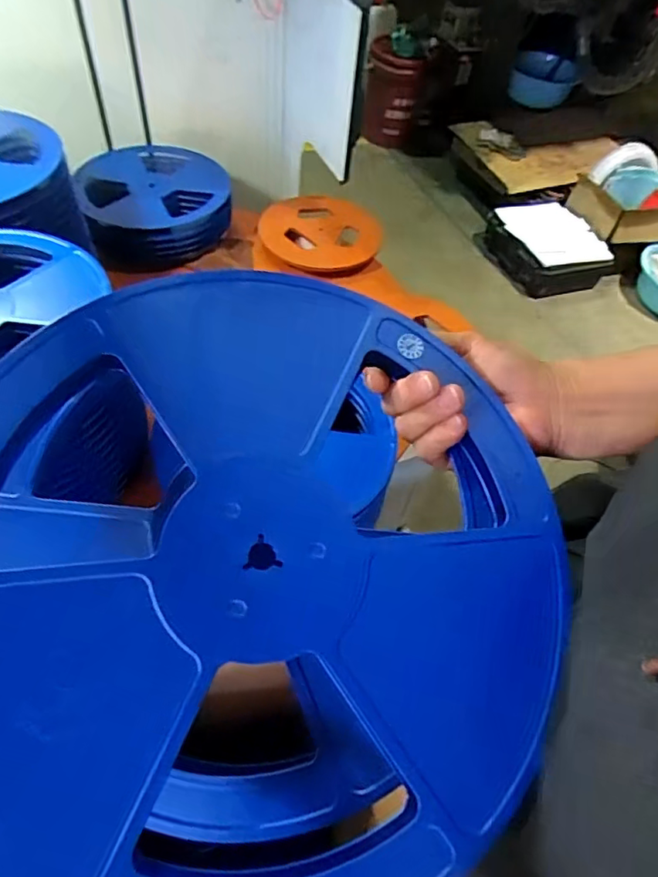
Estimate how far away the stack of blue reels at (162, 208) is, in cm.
121.5
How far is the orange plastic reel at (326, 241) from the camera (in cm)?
125.1
